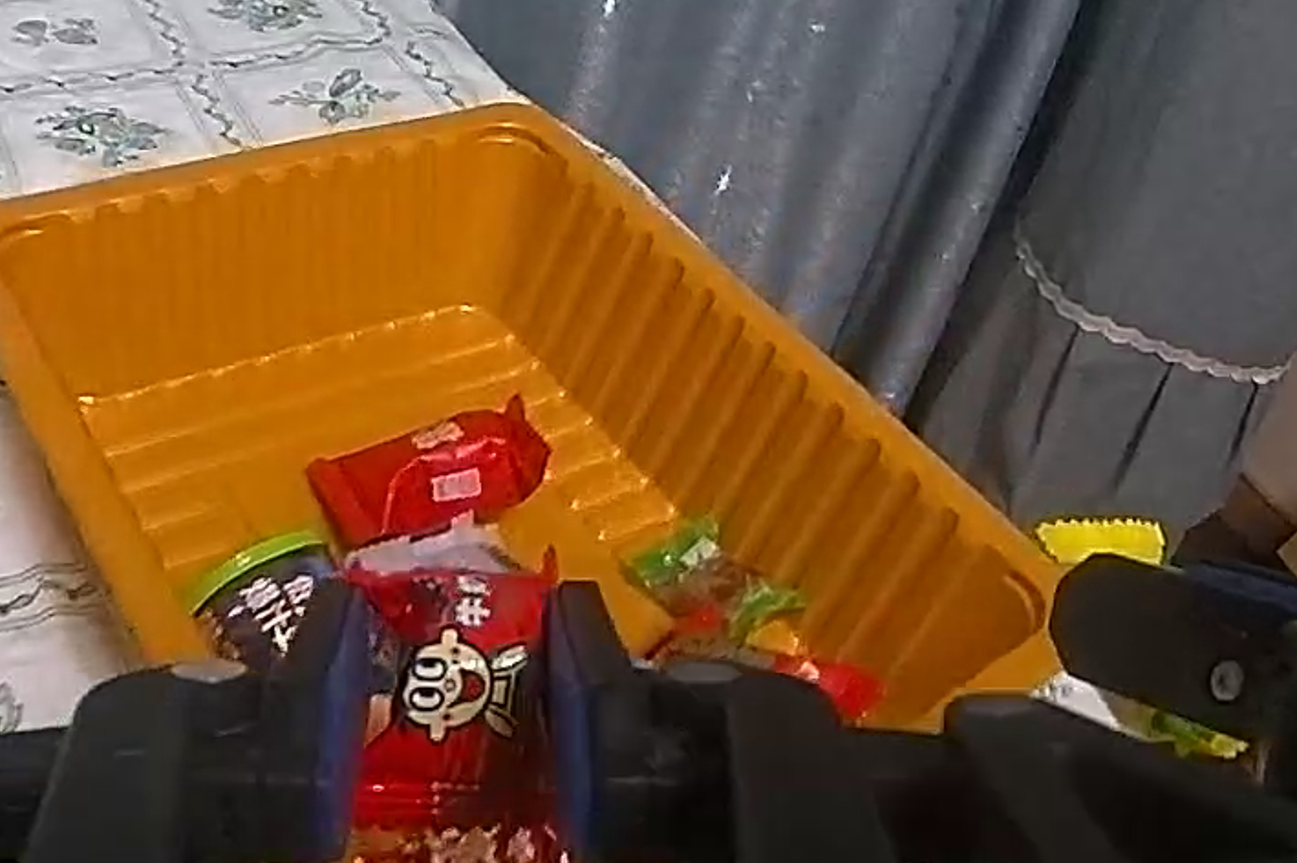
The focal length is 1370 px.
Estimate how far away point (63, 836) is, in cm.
7.5
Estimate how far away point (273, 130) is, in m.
0.56
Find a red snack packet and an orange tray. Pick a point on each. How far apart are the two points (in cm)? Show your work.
Red snack packet: at (472, 463), depth ≈ 39.1 cm
Orange tray: at (198, 331), depth ≈ 43.7 cm
Difference across the image ≈ 9.5 cm
Depth difference = 43.7 − 39.1 = 4.6 cm
Straight-line distance = √(difference across the image² + depth difference²) = √(9.5² + 4.6²) = 10.6 cm
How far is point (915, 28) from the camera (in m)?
1.34
